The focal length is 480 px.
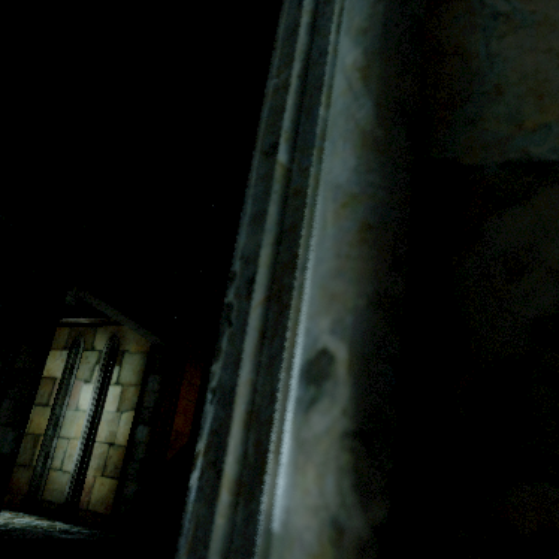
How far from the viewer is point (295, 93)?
53 cm

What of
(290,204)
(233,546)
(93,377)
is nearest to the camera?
(233,546)

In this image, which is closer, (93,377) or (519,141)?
(519,141)

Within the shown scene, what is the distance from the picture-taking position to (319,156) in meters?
0.41

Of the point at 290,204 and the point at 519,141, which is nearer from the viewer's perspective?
the point at 519,141

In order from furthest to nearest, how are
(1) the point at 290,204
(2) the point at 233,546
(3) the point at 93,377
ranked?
(3) the point at 93,377 > (1) the point at 290,204 > (2) the point at 233,546

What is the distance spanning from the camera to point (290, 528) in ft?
0.79

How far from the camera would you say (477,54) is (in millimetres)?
401

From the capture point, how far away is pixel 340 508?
23 cm

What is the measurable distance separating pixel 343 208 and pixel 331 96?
0.16 meters

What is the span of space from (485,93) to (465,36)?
0.20ft

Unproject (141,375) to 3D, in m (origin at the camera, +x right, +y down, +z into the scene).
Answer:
(-2.77, 1.95, 9.20)

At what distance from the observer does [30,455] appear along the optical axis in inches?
362

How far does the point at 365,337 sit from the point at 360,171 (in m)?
0.12

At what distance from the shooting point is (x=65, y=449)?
8.98 meters

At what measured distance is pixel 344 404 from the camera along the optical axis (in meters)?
0.26

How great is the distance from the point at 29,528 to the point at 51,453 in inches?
107

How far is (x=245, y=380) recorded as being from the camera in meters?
0.39

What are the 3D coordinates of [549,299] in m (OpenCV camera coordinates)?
(0.16, 0.01, 0.29)

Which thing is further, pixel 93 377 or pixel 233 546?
pixel 93 377

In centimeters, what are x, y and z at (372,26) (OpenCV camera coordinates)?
(7, -18, 40)

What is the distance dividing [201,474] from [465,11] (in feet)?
1.43

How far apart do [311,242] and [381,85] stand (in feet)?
0.39
